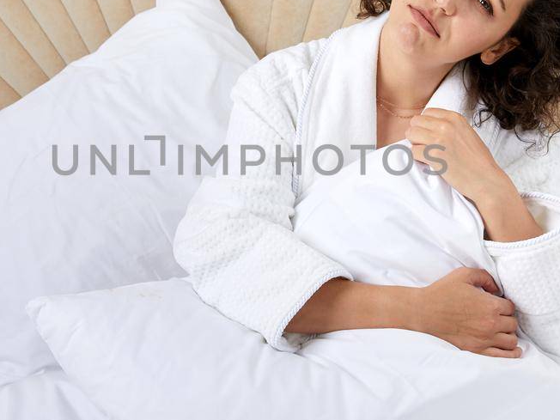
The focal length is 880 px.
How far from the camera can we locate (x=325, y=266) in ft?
3.68

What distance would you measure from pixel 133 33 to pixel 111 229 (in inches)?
15.5

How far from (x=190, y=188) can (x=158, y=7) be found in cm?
38

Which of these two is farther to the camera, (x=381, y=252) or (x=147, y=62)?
(x=147, y=62)

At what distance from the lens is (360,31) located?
1.31 meters

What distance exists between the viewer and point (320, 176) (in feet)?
4.11

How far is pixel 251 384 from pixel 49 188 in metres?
0.59

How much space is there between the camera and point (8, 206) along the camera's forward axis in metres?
1.39

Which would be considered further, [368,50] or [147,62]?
[147,62]

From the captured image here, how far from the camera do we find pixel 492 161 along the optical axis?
1.16 metres

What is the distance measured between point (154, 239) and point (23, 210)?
0.21 metres

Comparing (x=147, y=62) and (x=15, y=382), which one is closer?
(x=15, y=382)

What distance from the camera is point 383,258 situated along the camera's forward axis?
45.5 inches

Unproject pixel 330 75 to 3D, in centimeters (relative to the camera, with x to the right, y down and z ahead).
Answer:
(7, -20, 129)

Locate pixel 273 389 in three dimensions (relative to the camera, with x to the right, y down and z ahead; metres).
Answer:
(-0.01, 0.19, 0.98)

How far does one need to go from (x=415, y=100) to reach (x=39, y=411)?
0.70 meters

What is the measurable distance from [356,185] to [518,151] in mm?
295

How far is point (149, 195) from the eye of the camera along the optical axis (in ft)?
4.72

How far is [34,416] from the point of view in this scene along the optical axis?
1067 mm

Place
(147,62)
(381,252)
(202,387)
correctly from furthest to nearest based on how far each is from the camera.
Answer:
1. (147,62)
2. (381,252)
3. (202,387)

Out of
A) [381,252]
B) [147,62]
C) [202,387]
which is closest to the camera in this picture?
[202,387]

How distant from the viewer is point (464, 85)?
1.32 metres

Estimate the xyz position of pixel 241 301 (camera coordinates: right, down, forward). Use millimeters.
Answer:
(-48, 113, 1103)
